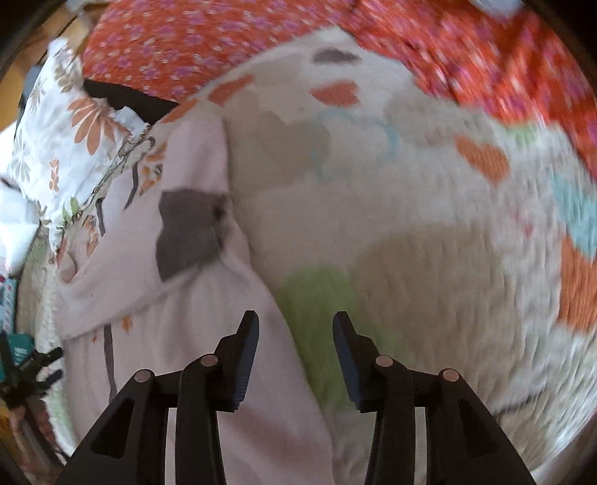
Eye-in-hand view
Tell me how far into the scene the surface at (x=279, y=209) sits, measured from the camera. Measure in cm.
~18.3 cm
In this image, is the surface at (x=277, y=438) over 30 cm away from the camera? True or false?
false
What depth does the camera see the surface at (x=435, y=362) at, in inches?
~4.2 in
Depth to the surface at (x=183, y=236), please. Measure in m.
~0.166 m
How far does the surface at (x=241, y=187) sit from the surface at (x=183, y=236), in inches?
~2.8 in
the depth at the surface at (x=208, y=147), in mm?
~208 mm
